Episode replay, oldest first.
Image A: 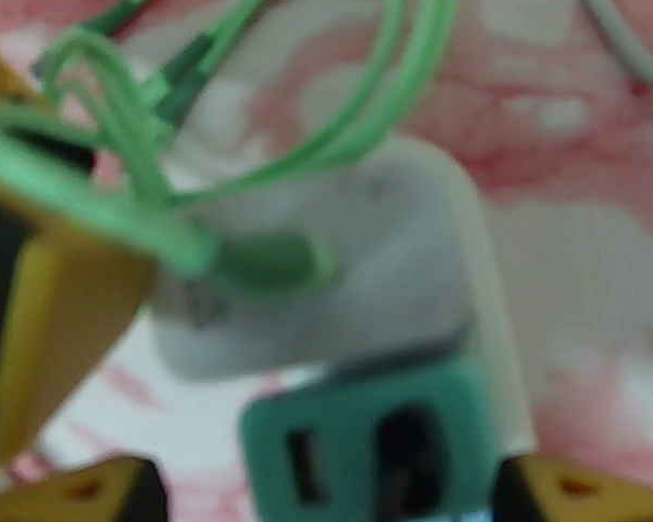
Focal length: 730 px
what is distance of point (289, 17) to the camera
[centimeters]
19.7 centimeters
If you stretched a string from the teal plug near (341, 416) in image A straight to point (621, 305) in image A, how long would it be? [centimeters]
9.8 centimeters
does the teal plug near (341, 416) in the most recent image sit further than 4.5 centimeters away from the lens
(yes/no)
yes
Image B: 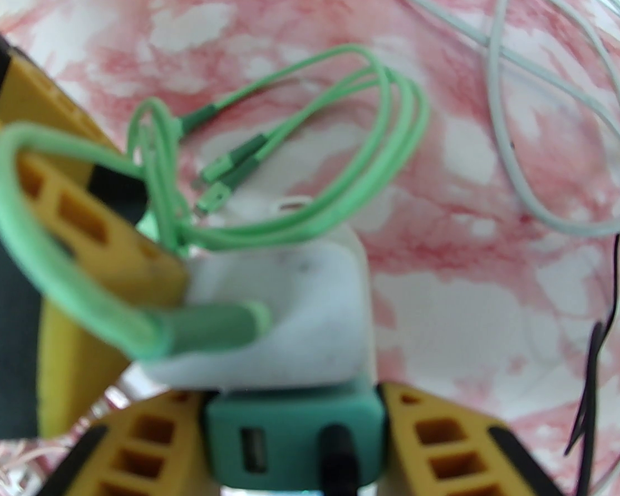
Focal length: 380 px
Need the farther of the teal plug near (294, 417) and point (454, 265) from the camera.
point (454, 265)
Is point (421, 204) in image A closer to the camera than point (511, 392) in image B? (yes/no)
yes
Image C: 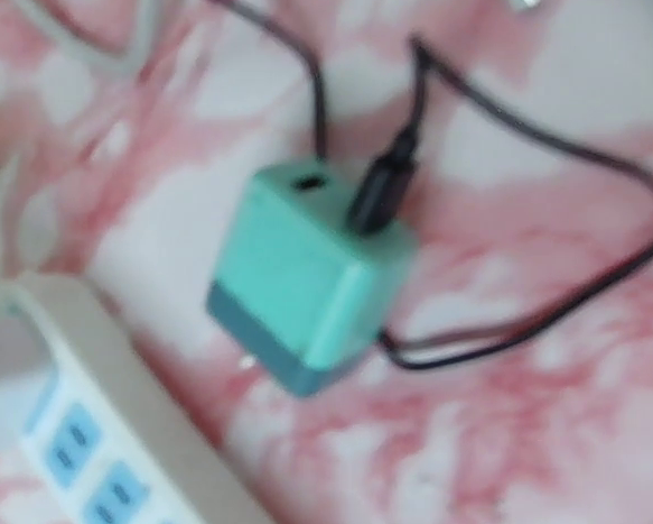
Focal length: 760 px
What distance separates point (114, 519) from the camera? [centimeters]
21.7 centimeters
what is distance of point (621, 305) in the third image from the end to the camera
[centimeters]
17.3 centimeters
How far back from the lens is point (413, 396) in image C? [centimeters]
19.6 centimeters
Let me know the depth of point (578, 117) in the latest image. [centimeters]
16.8 centimeters
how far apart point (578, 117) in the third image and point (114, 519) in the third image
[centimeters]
17.6 centimeters
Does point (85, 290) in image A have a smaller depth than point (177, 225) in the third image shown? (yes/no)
yes
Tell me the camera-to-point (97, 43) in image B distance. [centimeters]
17.3 centimeters
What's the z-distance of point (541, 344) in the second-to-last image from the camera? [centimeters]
14.2 centimeters
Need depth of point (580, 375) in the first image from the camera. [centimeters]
17.4 centimeters
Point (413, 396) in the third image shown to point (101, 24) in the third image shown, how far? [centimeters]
16.2 centimeters
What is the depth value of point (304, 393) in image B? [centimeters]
7.2 centimeters
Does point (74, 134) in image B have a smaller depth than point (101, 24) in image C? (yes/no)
yes
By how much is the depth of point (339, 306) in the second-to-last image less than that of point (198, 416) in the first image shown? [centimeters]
12.2 centimeters
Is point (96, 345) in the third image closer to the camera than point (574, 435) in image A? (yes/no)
no
